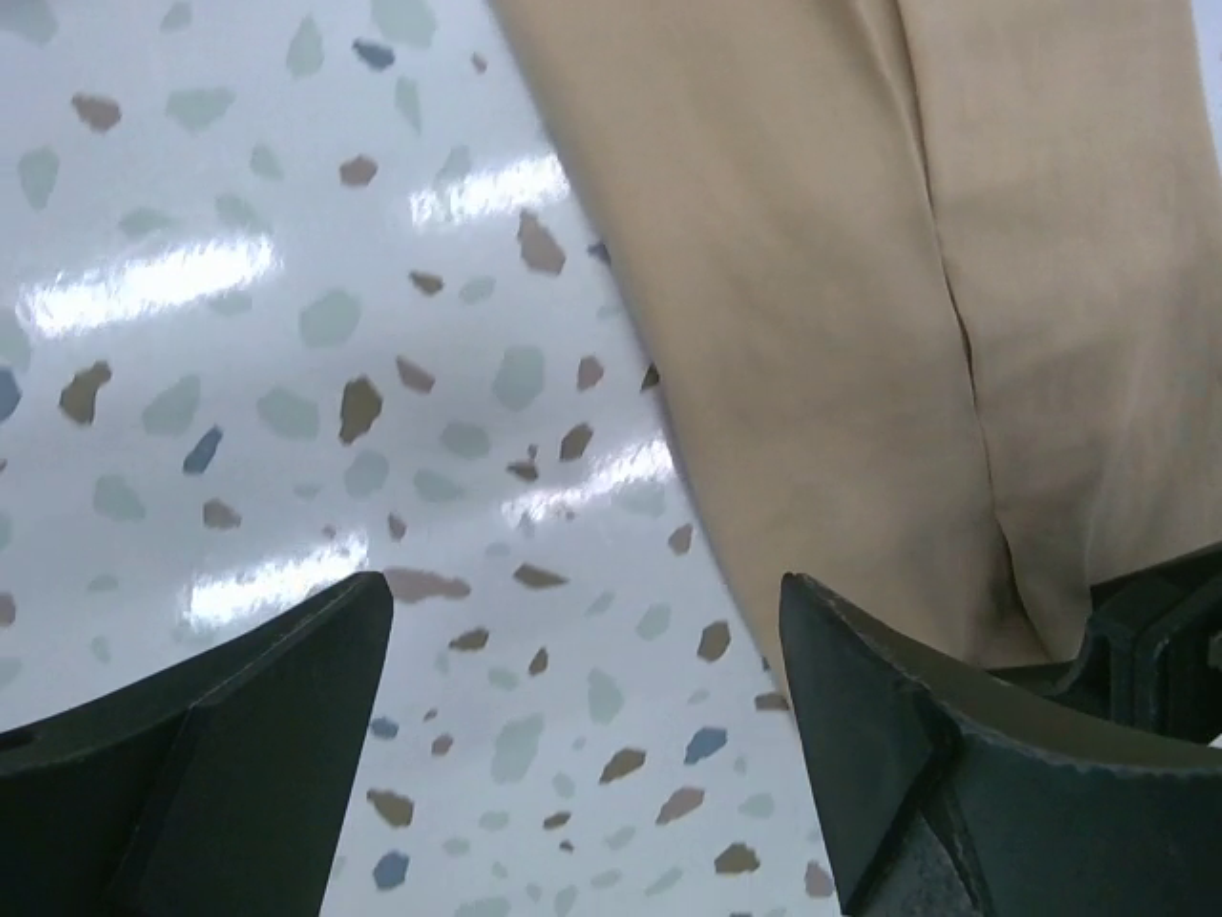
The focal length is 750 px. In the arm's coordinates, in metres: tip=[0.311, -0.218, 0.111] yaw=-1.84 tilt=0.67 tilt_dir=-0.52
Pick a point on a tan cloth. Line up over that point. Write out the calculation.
Tan cloth: pixel (802, 287)
Where the gripper would land: (533, 482)
Offset right in the image ≈ 0.090 m
Offset up in the image ≈ 0.063 m
Image right, in the arm's axes = (cos(yaw), sin(yaw)) = (cos(-1.84), sin(-1.84)) = (-0.266, -0.964)
Image up, in the arm's axes = (-sin(yaw), cos(yaw)) = (0.964, -0.266)
Move = offset right · image right + offset up · image up = 0.090 · (-0.266, -0.964) + 0.063 · (0.964, -0.266) = (0.037, -0.104) m
Goal = tip + move = (0.311, -0.218) + (0.037, -0.104) = (0.348, -0.322) m
Length of the move = √(0.037² + (-0.104)²) = 0.110 m
Already lined up (within 0.02 m)? 0.110 ≥ 0.02, so no
